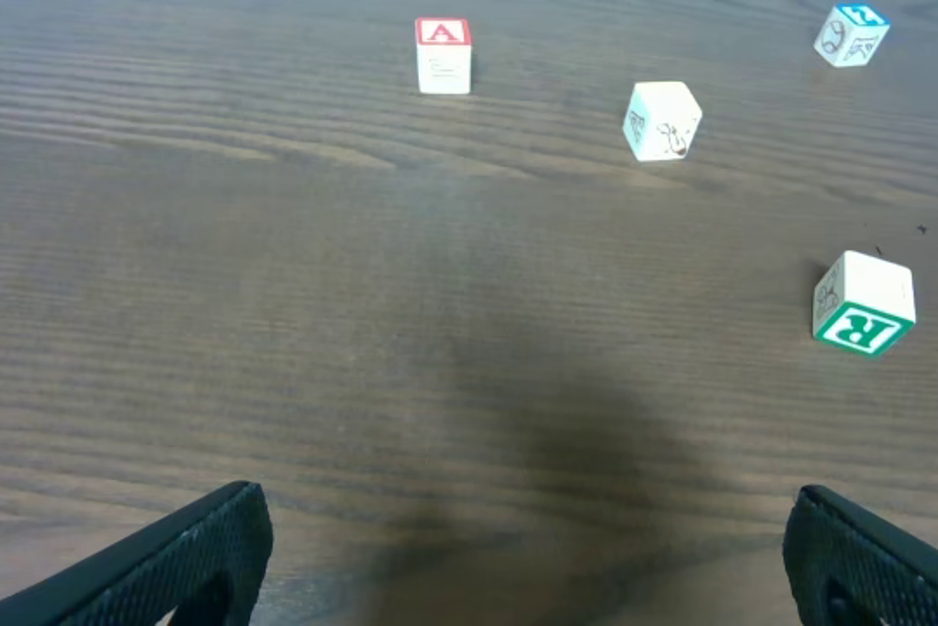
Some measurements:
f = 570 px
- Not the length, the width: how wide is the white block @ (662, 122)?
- About 4.1 cm.
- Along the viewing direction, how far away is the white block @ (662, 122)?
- About 29.7 cm.
